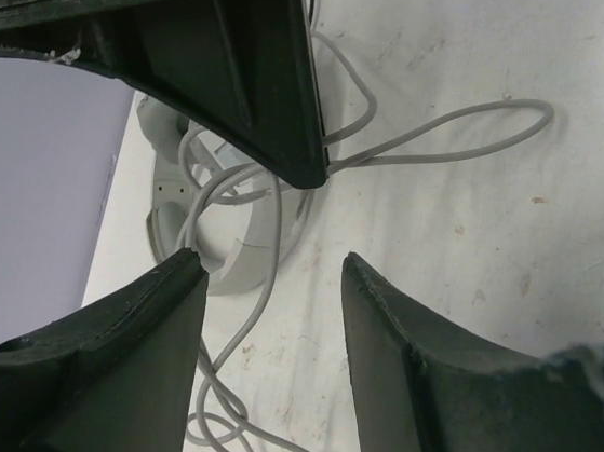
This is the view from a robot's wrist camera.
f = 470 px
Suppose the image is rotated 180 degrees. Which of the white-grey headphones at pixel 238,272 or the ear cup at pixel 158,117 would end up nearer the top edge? the white-grey headphones
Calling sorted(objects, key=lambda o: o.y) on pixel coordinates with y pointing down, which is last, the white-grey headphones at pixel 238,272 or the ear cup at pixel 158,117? the white-grey headphones
